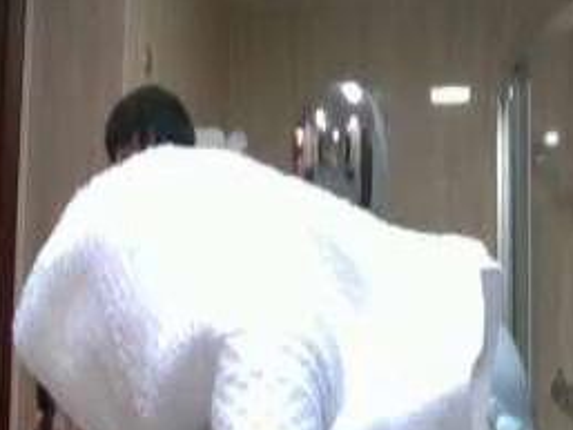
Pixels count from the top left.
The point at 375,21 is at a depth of 8.9 ft.
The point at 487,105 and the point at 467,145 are 0.4 ft apart.
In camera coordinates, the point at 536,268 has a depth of 7.4 ft.
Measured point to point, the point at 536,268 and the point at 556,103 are 1.3 ft apart.
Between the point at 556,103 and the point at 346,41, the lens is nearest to the point at 556,103.
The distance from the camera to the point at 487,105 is 8.5 ft.
